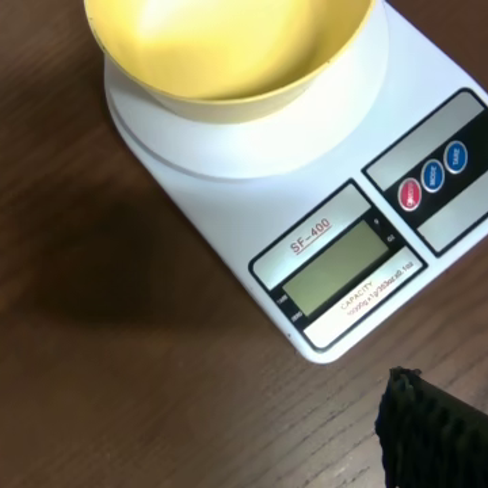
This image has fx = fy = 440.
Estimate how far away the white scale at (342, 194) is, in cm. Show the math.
Actual size ≈ 15.1 cm
Edges: (200, 231), (429, 41)
Size in pixels = √((429 - 200)² + (231 - 41)²) = 298 px
Depth = focal length × actual size / size in pixels = 440 × 15.1 / 298 = 22.3 cm
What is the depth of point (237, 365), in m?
0.226
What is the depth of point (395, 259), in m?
0.209
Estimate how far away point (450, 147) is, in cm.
21.1
